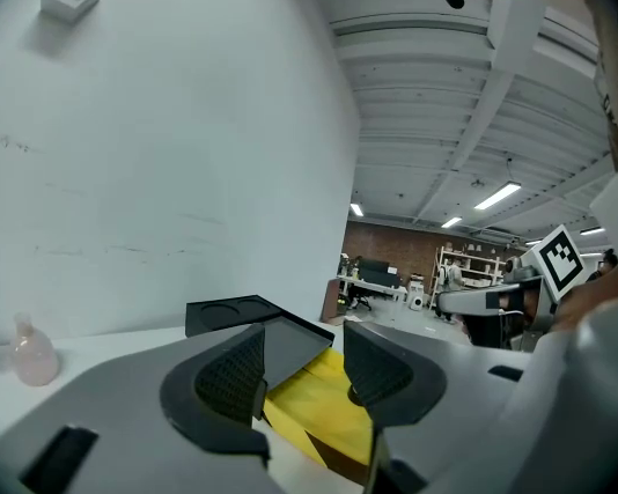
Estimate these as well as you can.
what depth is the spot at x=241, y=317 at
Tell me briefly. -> About 343 mm from the camera.
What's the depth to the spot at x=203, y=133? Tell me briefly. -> 325 mm, roughly.
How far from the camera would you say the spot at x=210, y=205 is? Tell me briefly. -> Looks like 397 mm.
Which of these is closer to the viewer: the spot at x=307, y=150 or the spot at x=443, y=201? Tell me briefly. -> The spot at x=307, y=150, I think.
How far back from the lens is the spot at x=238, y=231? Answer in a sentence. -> The camera is 506 mm from the spot at x=238, y=231.
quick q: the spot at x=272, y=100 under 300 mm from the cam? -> No.
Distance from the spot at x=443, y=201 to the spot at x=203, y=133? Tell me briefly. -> Close to 4662 mm.
